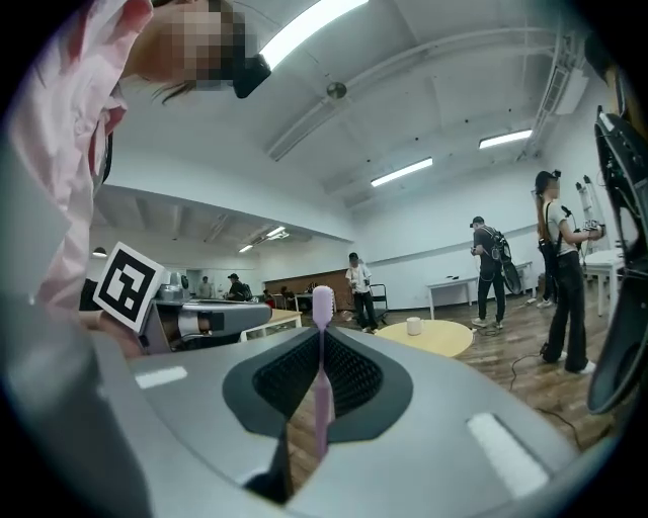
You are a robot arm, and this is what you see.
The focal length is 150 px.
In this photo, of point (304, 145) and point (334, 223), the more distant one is point (334, 223).
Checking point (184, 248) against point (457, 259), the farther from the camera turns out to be point (184, 248).
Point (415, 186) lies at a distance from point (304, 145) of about 8.8ft.
